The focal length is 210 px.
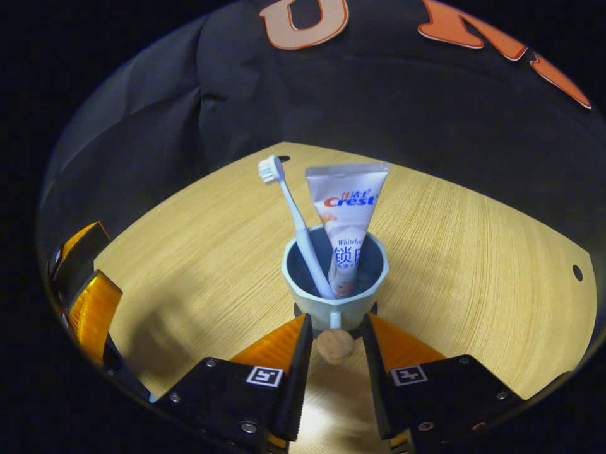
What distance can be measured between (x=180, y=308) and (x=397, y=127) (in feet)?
1.735

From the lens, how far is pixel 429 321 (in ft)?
0.519

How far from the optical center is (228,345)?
0.562 ft

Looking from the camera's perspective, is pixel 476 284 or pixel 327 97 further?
pixel 327 97

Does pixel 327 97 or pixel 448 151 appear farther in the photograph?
pixel 327 97

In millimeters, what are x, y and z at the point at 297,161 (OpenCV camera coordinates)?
(-17, -185, 486)

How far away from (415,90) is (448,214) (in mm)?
278

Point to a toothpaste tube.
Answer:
(346,208)

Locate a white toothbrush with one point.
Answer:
(291, 208)

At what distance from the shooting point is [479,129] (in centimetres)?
21.6

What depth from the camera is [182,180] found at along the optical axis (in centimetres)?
64.0

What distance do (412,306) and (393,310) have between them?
2.3 cm

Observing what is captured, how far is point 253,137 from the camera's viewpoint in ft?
1.996

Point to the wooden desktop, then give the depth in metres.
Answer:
(471,252), 0.206 metres

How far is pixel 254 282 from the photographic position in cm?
23.4

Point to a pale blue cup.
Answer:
[336, 296]

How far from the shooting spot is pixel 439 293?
179mm

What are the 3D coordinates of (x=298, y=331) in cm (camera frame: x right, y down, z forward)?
(-0.5, 7.1, 10.6)

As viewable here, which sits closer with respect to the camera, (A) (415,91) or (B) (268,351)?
(B) (268,351)

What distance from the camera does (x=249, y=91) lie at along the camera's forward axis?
0.477m

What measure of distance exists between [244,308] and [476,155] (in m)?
0.475
